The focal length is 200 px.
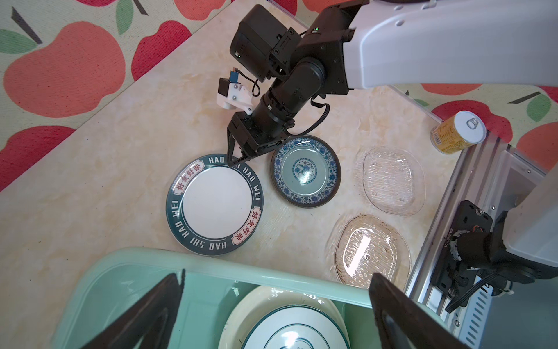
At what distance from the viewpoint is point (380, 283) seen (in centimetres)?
8.6

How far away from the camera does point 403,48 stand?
14.6cm

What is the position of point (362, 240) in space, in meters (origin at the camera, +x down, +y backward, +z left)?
(0.131, -0.391, -0.174)

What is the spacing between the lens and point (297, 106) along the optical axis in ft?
0.786

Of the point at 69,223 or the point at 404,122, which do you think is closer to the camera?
the point at 69,223

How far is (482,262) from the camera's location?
0.347 meters

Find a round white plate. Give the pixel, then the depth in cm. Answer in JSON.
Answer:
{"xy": [215, 205], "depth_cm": 38.3}

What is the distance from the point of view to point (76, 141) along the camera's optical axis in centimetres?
39.2

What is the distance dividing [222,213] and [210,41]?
0.408m

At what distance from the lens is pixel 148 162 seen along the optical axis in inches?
15.53

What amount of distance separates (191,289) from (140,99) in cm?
38.5

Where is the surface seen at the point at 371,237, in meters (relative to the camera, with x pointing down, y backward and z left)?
(0.126, -0.395, -0.194)

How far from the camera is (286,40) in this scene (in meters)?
0.229

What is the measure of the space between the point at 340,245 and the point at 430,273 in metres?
0.189

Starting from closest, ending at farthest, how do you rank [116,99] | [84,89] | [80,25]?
[80,25]
[84,89]
[116,99]

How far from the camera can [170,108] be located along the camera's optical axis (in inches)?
17.00

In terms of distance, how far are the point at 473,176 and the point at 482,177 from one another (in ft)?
0.076

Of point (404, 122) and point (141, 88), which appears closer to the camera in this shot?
point (141, 88)
